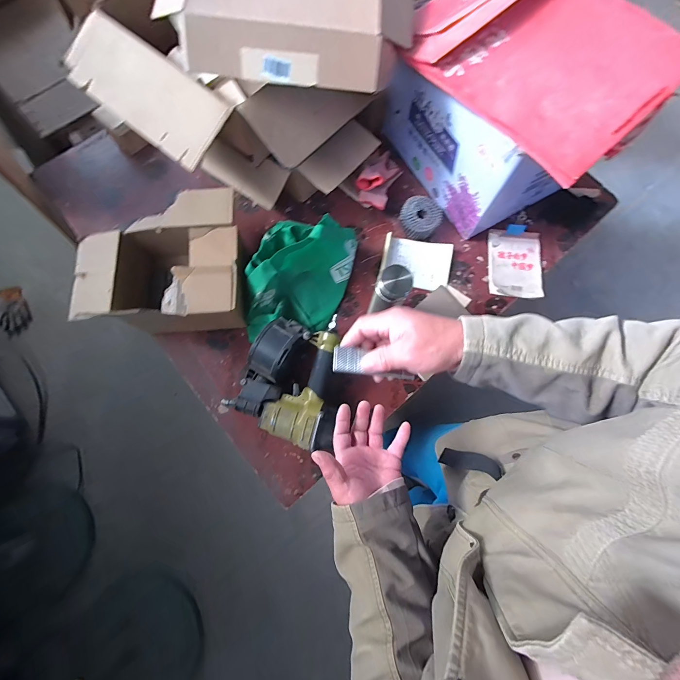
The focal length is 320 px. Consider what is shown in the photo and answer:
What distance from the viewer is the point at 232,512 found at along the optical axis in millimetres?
1387

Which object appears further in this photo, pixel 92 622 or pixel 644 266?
pixel 644 266

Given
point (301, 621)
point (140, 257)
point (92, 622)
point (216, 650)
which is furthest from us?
point (301, 621)

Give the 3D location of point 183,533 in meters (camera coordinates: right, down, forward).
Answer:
(-0.617, 0.765, 1.265)

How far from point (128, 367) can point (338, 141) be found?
136.2 cm

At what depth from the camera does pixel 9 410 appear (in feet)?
4.32

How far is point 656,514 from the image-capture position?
200 mm

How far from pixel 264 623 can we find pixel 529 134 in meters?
1.79

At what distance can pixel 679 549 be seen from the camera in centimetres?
17.2

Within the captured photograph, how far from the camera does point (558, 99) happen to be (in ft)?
1.99

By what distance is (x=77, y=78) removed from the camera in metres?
0.69

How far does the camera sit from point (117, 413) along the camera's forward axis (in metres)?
1.40

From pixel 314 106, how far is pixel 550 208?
26.00 inches

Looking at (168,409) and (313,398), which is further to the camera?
(168,409)

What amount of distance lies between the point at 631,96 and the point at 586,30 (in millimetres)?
186

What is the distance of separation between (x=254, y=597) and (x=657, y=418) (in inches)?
62.37

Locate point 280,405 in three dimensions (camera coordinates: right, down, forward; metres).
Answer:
(-0.125, 0.138, 0.672)

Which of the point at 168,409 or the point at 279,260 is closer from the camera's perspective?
the point at 279,260

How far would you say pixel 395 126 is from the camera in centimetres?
87.6

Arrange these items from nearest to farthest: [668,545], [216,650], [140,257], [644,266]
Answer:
1. [668,545]
2. [140,257]
3. [216,650]
4. [644,266]

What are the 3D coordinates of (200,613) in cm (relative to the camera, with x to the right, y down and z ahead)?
(-51.5, 101.2, 118.3)

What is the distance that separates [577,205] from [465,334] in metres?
0.83

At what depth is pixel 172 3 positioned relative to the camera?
0.58 m
